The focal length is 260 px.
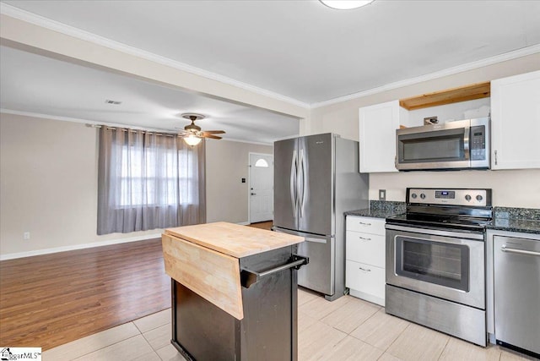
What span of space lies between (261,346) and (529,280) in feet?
6.50

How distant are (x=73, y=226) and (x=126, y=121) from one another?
2290 millimetres

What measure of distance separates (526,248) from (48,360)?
143 inches

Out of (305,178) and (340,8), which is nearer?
(340,8)

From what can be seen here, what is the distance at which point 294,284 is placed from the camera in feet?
5.14

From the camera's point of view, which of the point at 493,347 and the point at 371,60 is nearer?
the point at 493,347

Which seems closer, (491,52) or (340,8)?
(340,8)

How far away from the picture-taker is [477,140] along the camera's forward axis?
7.61ft

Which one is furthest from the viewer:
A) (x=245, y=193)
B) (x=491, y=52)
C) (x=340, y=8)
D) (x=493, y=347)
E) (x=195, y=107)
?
(x=245, y=193)

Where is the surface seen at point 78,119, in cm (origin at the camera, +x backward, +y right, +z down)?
(-503, -375, -119)

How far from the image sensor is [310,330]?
91.0 inches

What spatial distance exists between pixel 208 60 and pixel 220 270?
85.4 inches

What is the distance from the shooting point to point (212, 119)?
5.15 m

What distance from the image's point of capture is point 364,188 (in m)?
3.37

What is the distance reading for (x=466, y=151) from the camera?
2367mm

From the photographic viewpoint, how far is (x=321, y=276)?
116 inches

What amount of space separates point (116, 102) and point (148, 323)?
10.6 ft

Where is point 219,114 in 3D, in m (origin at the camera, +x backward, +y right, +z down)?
(-4.74, -0.93, -1.22)

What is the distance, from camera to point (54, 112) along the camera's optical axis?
4594 millimetres

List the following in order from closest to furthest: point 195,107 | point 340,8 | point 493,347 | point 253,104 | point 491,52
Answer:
point 340,8 → point 493,347 → point 491,52 → point 253,104 → point 195,107

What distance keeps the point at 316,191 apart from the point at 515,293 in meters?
1.81

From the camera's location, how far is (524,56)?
2.39m

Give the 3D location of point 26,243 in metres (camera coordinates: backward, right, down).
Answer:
(-4.54, -4.31, 1.12)
